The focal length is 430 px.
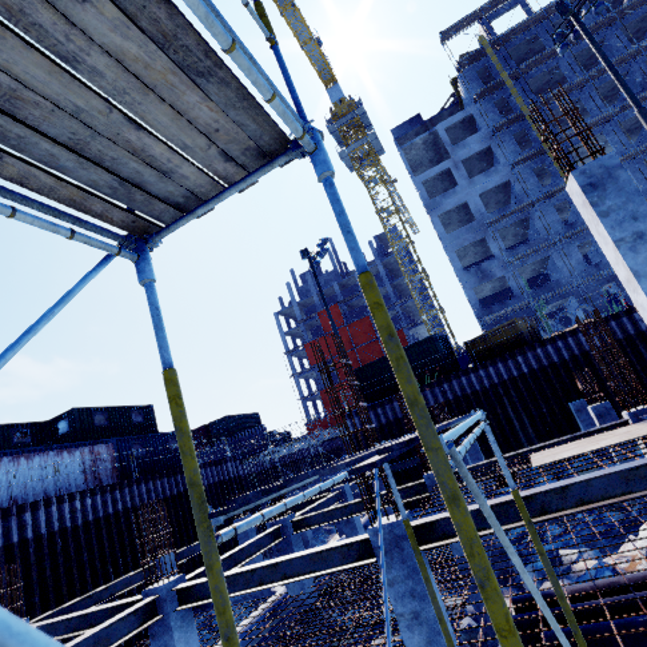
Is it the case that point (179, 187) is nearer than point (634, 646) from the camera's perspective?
Yes

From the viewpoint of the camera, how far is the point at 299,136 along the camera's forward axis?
8.07 ft

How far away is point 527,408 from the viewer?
2195 cm

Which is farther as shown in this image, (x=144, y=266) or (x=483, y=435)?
(x=483, y=435)

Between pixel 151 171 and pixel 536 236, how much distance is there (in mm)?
44631

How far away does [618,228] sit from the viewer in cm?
618

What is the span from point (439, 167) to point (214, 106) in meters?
43.8

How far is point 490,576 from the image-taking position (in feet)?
6.44

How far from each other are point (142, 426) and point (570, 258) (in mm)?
36081

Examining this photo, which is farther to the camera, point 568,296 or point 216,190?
point 568,296

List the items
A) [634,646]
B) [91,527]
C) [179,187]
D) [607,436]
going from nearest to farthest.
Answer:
[179,187] → [634,646] → [607,436] → [91,527]

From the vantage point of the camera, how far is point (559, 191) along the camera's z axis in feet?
121

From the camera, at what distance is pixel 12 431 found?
2330 cm

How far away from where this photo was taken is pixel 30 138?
210 centimetres

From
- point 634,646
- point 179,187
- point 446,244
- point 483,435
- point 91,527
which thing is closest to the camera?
point 179,187

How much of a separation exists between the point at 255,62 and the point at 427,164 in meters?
50.6

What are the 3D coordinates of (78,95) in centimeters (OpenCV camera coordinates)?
(-115, -107, 198)

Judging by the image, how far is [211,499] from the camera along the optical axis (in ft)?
80.1

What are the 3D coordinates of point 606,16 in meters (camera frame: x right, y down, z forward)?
(23.96, -26.05, 36.53)

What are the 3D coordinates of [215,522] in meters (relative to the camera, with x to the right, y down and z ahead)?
(-0.68, 1.25, 2.68)

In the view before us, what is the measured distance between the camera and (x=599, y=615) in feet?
26.0

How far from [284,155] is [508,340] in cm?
2370

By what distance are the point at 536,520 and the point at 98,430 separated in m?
25.5
